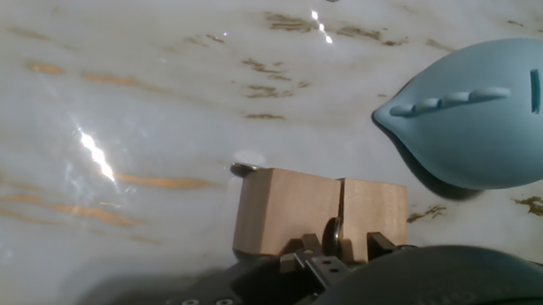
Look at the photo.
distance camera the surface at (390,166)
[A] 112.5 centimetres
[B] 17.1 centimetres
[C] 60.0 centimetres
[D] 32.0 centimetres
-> [D] 32.0 centimetres
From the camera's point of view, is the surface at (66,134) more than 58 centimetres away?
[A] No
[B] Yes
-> [A] No
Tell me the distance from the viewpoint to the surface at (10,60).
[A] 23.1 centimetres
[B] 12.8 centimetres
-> [A] 23.1 centimetres
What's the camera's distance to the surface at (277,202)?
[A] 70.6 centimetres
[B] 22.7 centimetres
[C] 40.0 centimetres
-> [B] 22.7 centimetres
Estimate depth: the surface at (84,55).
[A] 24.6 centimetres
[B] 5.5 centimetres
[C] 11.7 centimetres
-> [A] 24.6 centimetres
